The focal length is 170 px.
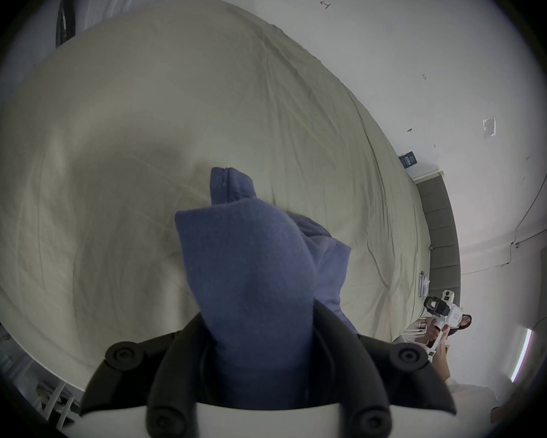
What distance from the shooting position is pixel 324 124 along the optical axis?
31.1 centimetres

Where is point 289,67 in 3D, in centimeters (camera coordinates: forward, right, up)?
(30.1, 4.1, 36.1)

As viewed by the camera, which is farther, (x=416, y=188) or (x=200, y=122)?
(x=416, y=188)

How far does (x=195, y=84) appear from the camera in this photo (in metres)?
0.154

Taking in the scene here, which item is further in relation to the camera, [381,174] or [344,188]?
[381,174]

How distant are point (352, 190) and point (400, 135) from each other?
3.719 ft

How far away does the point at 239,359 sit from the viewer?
6.2 cm

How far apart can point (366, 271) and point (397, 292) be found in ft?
0.912

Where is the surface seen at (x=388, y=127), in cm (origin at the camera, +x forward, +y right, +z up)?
(91.1, 80.9, 62.9)

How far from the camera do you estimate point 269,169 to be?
19.9 centimetres

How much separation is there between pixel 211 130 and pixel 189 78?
0.090 metres

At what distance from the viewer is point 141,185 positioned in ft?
0.368

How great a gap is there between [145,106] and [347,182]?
0.342 meters

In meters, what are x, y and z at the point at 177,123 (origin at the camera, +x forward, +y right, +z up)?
(0.138, -0.097, 0.097)

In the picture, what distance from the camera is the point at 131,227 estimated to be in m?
0.103

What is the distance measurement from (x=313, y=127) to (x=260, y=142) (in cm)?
14.5

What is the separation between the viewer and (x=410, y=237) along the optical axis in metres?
0.650

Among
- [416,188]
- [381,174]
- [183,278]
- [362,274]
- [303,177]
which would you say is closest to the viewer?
[183,278]

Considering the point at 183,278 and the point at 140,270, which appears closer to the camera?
the point at 140,270

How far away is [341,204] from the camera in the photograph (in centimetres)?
28.0

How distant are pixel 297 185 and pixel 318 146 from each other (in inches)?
4.25

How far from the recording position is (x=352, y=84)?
2.329 ft

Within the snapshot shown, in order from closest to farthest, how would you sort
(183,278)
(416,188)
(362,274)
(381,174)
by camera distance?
(183,278), (362,274), (381,174), (416,188)
